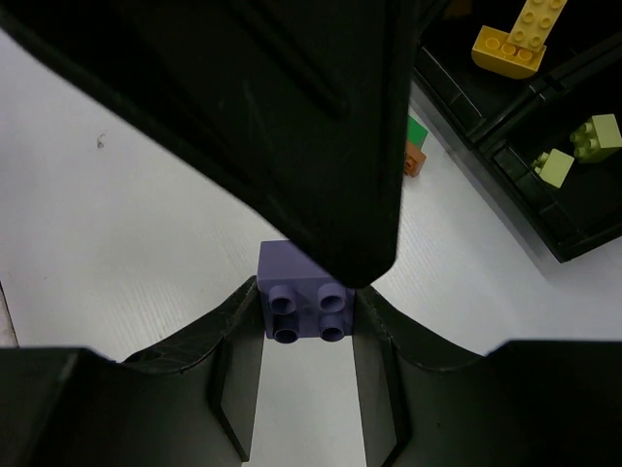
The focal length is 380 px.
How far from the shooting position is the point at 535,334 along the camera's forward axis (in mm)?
316

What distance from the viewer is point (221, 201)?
37.0cm

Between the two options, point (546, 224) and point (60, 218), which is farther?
point (60, 218)

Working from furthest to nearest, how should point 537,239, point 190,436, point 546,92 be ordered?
point 537,239 → point 546,92 → point 190,436

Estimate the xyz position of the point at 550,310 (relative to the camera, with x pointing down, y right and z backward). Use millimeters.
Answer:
(67, 205, -320)

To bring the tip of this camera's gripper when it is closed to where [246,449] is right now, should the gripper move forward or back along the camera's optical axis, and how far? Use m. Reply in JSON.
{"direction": "back", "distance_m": 0.045}

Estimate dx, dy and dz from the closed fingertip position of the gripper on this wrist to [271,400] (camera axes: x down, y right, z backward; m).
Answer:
(0.119, -0.030, -0.168)

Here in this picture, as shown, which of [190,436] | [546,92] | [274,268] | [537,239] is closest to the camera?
[190,436]

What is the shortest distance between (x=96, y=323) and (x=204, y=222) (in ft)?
0.44

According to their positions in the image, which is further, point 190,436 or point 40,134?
point 40,134

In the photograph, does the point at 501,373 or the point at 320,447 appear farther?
the point at 320,447

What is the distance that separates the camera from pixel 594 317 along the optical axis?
1.038ft

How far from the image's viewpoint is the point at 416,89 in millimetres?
388

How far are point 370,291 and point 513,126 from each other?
0.26 meters

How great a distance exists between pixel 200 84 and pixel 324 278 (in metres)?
0.08

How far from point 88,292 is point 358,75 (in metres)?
0.37

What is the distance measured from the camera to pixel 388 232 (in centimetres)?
7.7

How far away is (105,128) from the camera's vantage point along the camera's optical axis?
0.40m

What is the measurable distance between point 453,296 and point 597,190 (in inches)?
6.56

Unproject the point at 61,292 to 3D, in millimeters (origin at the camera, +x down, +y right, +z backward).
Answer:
(57, -232, -357)

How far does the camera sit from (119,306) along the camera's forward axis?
0.35m

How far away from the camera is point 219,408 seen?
0.244ft

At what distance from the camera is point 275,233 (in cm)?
35.7

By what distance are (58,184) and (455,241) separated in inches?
15.57

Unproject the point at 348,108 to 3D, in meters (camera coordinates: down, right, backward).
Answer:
(-0.020, 0.007, -0.063)

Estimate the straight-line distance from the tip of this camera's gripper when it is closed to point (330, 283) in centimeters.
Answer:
2.6

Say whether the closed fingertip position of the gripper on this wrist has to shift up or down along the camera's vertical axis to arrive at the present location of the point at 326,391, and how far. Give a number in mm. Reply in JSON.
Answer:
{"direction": "down", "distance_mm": 111}
